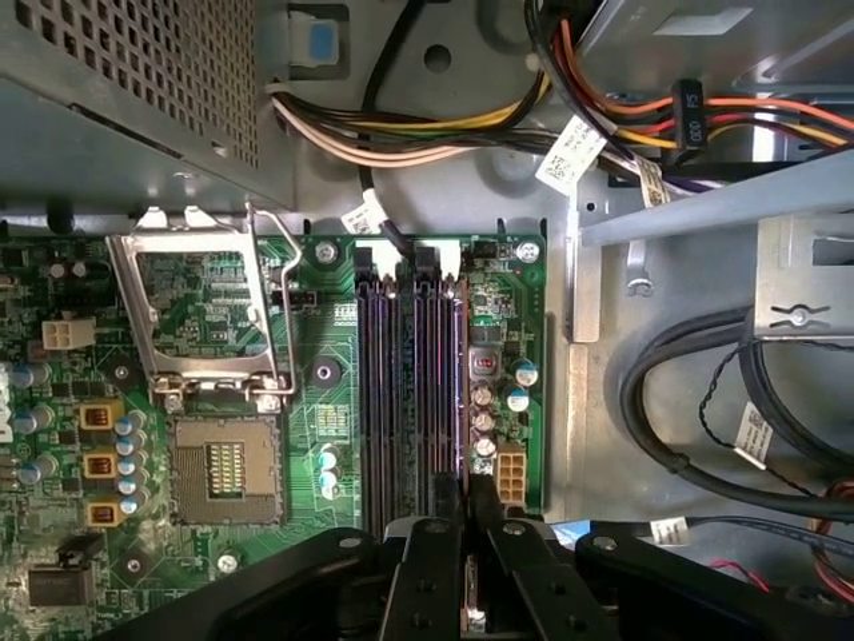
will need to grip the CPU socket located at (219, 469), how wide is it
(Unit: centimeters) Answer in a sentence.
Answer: It measures about 4.0 centimetres.
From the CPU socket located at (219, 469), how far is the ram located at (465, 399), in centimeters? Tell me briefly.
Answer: Estimated: 9.5 centimetres.
